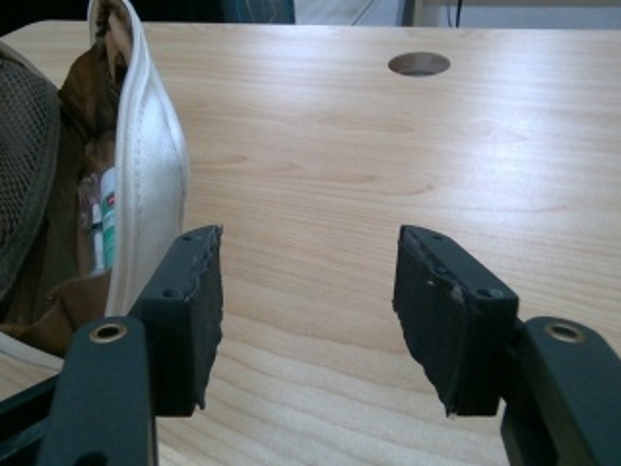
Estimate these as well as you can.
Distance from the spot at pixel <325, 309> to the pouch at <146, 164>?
0.102 m

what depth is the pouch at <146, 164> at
0.120 m

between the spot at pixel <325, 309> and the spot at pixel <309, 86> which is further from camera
the spot at pixel <309, 86>

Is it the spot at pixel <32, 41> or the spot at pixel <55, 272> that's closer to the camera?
the spot at pixel <55, 272>

